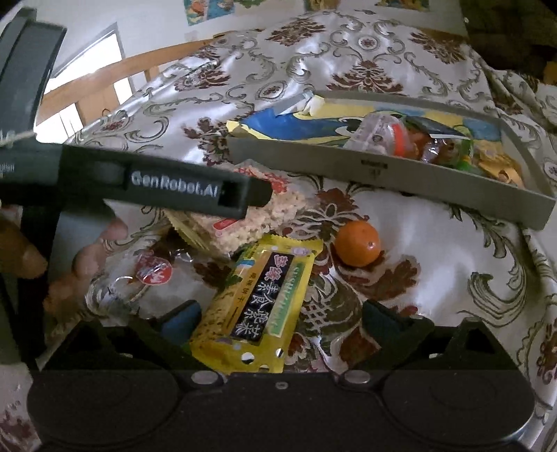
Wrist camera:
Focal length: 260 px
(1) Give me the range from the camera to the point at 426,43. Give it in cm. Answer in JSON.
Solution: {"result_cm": 44.4}
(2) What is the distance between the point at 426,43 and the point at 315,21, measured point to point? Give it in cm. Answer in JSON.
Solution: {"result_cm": 31.2}
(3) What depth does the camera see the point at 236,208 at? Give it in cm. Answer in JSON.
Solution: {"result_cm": 11.3}
